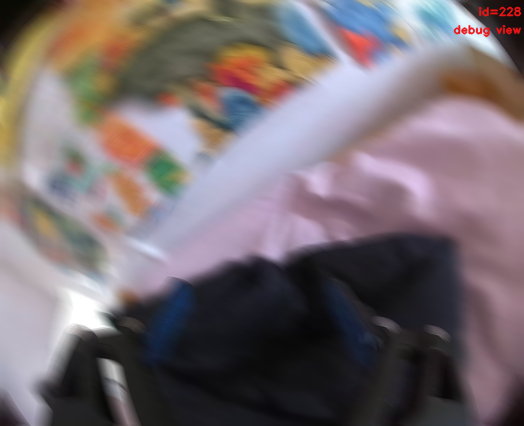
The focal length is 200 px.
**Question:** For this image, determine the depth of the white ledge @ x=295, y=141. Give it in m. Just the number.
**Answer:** 0.255

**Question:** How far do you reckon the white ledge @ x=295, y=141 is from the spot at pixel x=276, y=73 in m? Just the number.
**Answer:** 0.099

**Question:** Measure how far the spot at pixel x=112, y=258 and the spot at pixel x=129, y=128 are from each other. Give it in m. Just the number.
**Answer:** 0.365

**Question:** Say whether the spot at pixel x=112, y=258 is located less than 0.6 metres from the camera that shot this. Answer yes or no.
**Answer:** Yes.

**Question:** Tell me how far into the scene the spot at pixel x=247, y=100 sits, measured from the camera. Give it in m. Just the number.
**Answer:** 0.208

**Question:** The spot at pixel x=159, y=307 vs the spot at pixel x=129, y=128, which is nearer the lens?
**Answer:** spot at pixel x=159, y=307

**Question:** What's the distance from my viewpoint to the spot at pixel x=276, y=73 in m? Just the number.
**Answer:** 0.181

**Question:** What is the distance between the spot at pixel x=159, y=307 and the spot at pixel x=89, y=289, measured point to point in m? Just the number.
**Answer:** 0.910

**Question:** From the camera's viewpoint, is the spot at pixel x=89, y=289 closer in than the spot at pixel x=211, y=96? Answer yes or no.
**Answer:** No.

